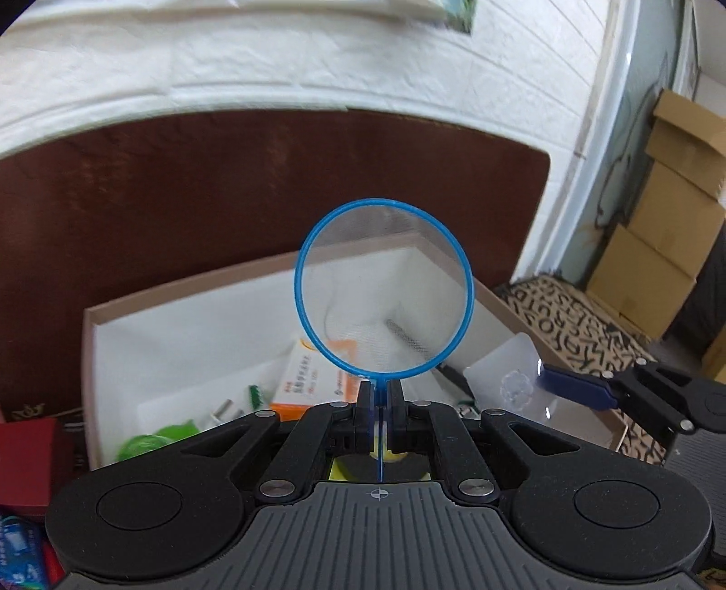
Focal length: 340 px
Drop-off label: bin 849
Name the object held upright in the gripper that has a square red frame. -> The held object's frame is actually round and blue.
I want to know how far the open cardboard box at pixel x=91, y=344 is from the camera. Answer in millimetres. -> 159 millimeters
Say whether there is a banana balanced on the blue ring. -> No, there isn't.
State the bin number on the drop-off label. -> The drop-off label says bin 849.
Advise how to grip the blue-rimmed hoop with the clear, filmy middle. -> Hold it by its thin handle, not the clear middle.
